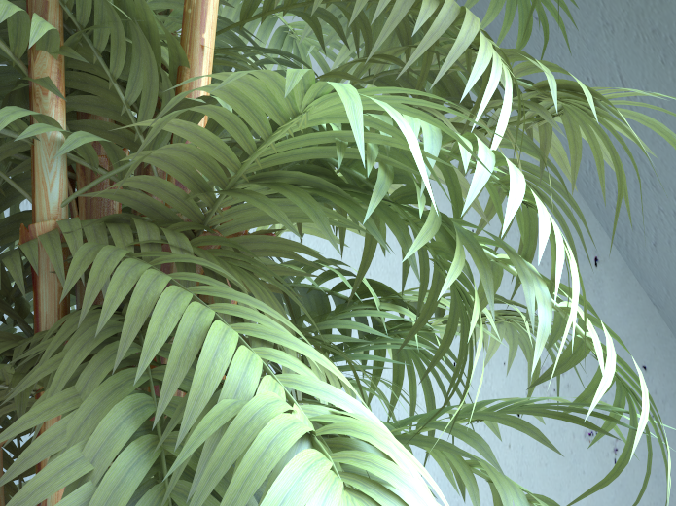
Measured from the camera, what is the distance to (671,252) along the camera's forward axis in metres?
1.76

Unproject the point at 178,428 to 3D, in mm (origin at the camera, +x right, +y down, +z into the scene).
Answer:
(-76, 84, 405)

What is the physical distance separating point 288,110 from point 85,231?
0.17m

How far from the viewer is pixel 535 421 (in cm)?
183

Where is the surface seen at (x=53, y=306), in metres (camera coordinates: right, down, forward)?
(-0.19, 0.03, 0.56)

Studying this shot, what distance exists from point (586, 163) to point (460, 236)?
1386 mm

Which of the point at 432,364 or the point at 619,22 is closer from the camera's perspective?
the point at 432,364

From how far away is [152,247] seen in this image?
20.1 inches

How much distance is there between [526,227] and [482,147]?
0.08 metres

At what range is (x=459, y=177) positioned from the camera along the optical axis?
76cm

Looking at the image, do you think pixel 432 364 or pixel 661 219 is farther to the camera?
pixel 661 219

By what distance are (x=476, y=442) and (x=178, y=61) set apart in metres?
0.33

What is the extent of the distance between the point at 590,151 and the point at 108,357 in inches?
59.9

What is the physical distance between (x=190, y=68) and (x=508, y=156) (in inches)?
54.0

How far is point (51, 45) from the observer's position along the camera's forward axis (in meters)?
0.56

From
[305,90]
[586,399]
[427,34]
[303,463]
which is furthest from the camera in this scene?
[586,399]

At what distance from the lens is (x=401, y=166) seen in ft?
1.64

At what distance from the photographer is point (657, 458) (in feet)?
6.21

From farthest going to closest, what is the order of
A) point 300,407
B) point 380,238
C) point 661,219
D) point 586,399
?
point 661,219
point 586,399
point 380,238
point 300,407

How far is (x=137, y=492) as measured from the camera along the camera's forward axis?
0.37m

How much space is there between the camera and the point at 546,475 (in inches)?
71.9

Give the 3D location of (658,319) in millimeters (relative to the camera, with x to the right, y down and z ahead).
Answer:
(700, 146, 1927)
